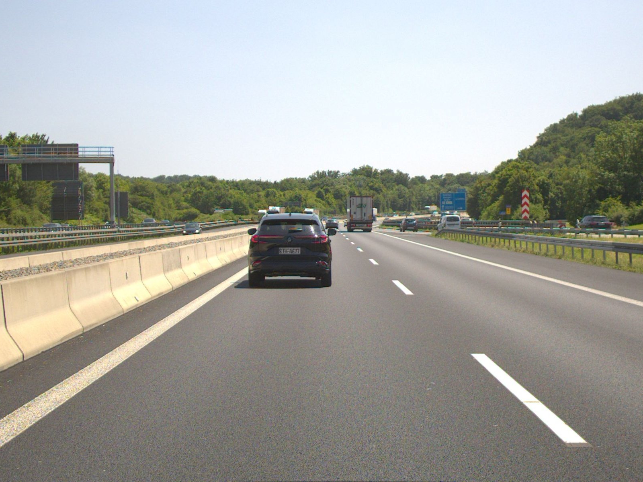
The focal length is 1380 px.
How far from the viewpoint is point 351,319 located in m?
19.8

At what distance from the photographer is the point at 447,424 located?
999 centimetres

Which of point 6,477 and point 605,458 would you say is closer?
point 6,477

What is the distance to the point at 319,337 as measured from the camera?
17.0 m

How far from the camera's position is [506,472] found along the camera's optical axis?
820cm

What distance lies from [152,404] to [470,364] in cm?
432

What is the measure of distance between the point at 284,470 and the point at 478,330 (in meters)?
10.3

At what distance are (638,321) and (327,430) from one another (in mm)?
10905

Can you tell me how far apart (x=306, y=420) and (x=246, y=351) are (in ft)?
17.3

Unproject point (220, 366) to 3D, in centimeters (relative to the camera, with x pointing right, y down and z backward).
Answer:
(-102, 125, -1386)

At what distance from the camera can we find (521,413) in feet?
35.2

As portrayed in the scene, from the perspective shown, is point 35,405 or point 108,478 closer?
point 108,478

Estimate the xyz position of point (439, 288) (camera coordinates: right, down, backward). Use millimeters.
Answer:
(2427, 970, -28398)

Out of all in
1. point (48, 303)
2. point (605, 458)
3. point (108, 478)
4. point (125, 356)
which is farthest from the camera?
point (48, 303)

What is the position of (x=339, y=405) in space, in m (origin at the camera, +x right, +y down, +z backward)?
(0.15, 1.33, -11.20)

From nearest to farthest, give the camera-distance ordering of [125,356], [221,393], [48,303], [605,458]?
[605,458], [221,393], [125,356], [48,303]

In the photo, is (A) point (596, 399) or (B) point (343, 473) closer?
(B) point (343, 473)

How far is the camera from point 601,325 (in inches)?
743

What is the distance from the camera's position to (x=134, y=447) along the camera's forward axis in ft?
29.4

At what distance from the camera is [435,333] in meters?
17.0

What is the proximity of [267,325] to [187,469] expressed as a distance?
34.7 feet

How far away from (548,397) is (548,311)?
10417mm

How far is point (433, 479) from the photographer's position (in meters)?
7.83
